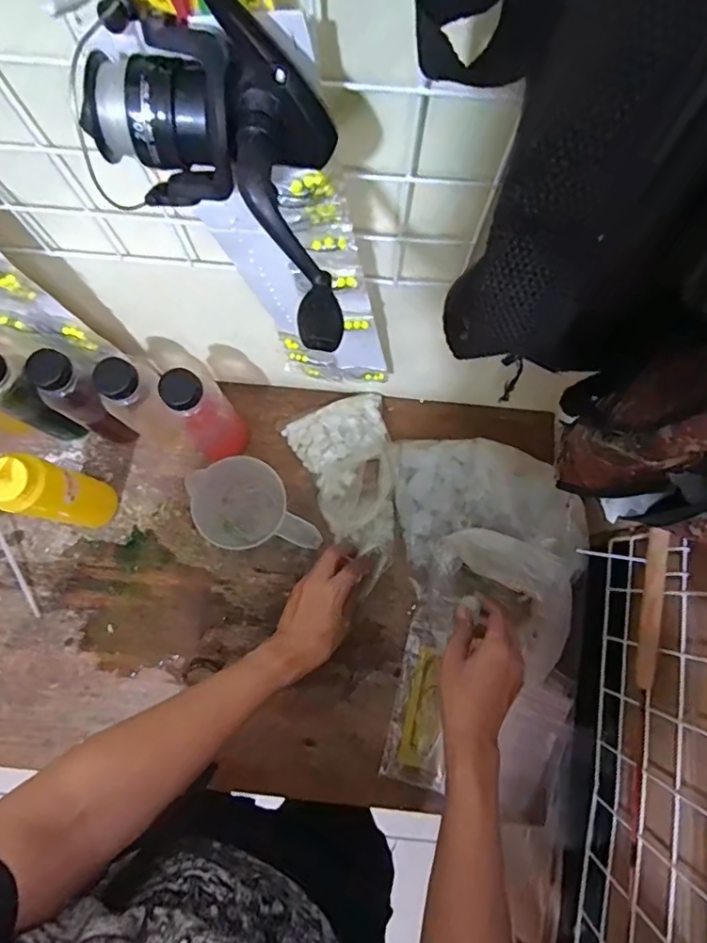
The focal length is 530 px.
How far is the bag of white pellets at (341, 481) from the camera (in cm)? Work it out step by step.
Edges: (317, 409), (388, 553)
Physical size ≈ 20.4 cm
Size in the image = sqrt((388 - 317)^2 + (553 - 409)^2) = 161 px
Distance from the camera = focal length * physical size / size in the image = 530 * 20.4 / 161 = 67.2 cm
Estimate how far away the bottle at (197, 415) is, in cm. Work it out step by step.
Edges: (172, 368), (233, 456)
Physical size ≈ 12.4 cm
Size in the image = sqrt((233 - 172)^2 + (456 - 368)^2) = 107 px
Distance from the camera = focal length * physical size / size in the image = 530 * 12.4 / 107 = 61.4 cm
